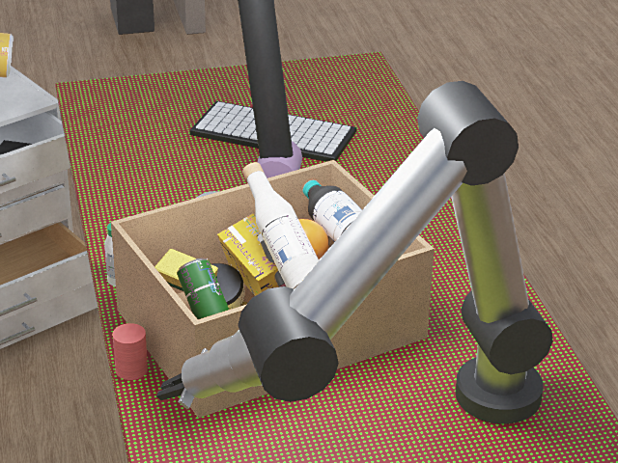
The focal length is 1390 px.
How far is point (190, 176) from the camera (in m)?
2.596
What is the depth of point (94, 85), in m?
2.895
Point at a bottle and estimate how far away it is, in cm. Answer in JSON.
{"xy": [280, 229], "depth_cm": 207.2}
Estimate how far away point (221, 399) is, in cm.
203.2
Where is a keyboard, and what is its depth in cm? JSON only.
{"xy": [303, 131], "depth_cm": 270.9}
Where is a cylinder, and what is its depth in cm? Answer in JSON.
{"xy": [130, 351], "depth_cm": 206.8}
